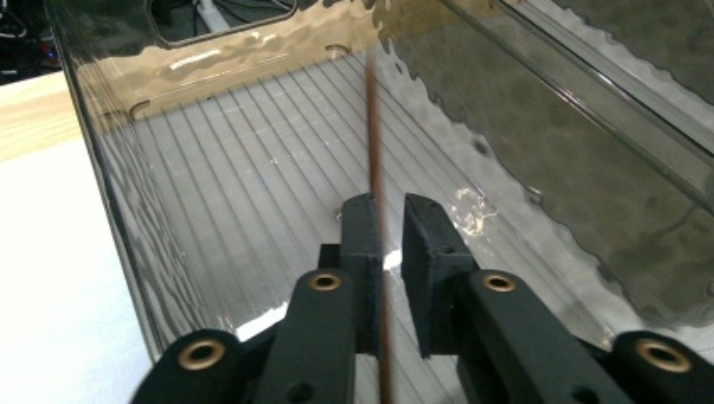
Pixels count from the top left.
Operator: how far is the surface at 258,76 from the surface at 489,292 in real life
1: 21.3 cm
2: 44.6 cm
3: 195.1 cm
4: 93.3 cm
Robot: 1
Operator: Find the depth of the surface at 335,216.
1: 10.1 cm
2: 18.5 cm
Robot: 2
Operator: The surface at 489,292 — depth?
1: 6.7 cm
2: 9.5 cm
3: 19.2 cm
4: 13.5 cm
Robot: 1
